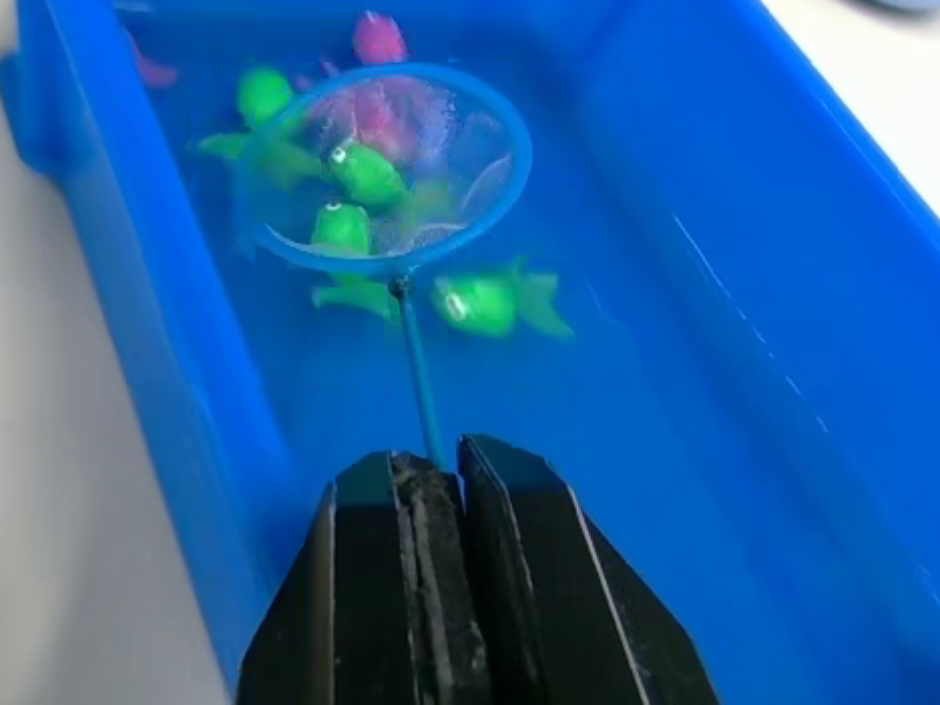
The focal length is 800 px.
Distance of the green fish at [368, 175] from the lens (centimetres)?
19.9
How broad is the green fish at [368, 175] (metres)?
0.013
